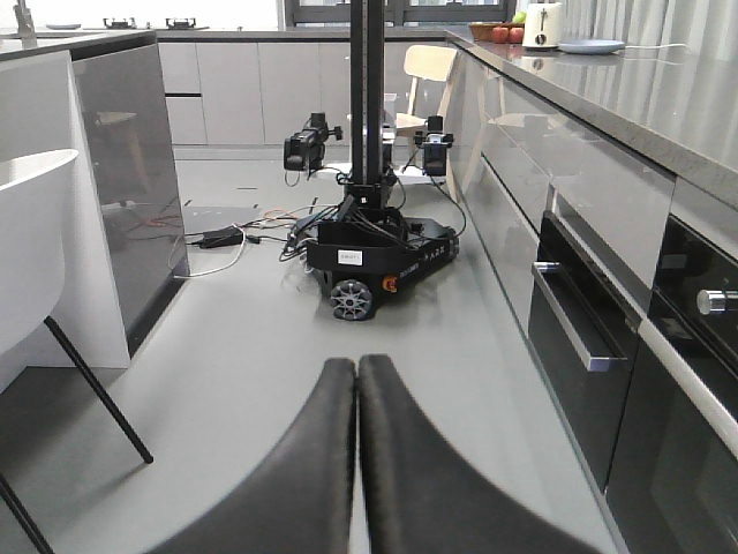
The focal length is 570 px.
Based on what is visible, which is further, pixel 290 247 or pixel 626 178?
pixel 290 247

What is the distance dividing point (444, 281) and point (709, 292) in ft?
5.038

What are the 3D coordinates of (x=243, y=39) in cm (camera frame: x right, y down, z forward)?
(-72.1, -137.4, 368.1)

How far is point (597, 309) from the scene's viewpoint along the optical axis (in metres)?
1.090

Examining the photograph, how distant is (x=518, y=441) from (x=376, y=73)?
1263 millimetres

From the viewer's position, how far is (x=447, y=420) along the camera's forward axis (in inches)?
58.80

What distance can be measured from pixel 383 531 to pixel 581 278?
3.937 ft

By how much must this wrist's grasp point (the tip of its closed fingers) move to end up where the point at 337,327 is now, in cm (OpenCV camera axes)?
(-6.4, 22.0, 180.6)

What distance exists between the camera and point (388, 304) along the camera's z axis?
6.806 feet

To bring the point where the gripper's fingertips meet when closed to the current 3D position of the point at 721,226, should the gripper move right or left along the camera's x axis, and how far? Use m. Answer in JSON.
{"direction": "right", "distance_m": 0.440}

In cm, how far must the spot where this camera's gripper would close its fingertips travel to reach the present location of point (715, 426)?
72.0

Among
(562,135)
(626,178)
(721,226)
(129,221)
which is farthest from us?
(129,221)

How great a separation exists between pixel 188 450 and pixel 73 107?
0.889 metres

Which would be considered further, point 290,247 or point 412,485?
point 290,247

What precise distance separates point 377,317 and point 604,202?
106.8cm

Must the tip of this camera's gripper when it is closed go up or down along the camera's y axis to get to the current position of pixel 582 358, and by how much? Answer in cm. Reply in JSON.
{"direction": "down", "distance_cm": 16.8}

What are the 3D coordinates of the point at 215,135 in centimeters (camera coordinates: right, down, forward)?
(-97.9, -81.9, 396.8)

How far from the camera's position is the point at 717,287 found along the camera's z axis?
0.703 m

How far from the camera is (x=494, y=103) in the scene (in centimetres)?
199.6

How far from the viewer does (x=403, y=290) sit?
2169mm

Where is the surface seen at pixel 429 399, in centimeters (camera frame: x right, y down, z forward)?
(20.2, 40.3, 157.0)

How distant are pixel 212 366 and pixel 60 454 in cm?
45.6

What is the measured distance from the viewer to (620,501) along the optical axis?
1.016 m

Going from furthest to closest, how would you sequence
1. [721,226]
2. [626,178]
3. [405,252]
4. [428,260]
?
1. [428,260]
2. [405,252]
3. [626,178]
4. [721,226]

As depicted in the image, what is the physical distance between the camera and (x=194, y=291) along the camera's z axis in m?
2.170

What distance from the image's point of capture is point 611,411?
1.037 m

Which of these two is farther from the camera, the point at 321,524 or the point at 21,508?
the point at 21,508
